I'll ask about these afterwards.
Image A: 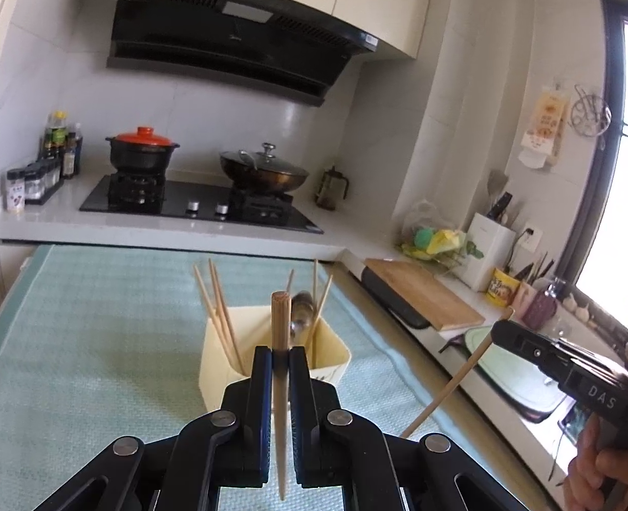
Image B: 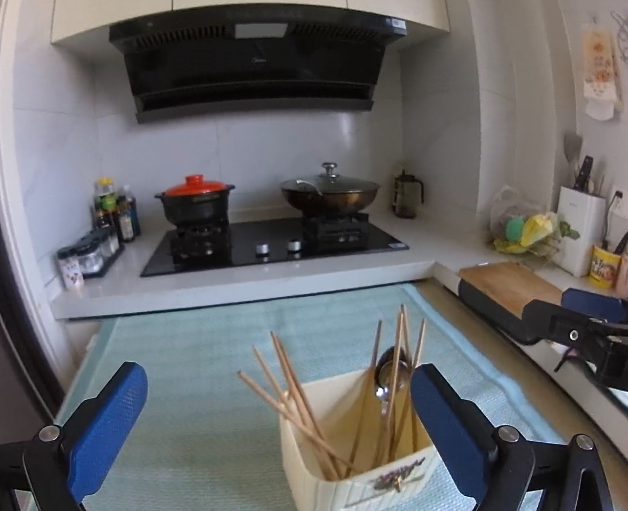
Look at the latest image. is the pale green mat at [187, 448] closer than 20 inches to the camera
yes
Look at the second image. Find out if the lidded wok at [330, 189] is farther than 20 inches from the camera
yes
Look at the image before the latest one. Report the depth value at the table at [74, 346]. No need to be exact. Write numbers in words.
fourteen inches
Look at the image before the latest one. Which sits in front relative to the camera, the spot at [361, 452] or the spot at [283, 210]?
the spot at [361, 452]
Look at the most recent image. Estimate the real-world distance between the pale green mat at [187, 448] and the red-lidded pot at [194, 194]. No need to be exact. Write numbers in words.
twenty-six inches
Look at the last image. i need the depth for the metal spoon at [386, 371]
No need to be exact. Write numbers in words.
thirteen inches
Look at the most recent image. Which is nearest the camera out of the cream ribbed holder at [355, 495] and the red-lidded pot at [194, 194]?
the cream ribbed holder
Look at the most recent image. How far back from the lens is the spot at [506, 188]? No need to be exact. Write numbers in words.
thirty-five inches
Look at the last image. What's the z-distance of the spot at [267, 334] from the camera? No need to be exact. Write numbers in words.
twenty-four inches
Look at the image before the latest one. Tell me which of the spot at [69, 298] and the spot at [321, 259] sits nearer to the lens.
the spot at [69, 298]
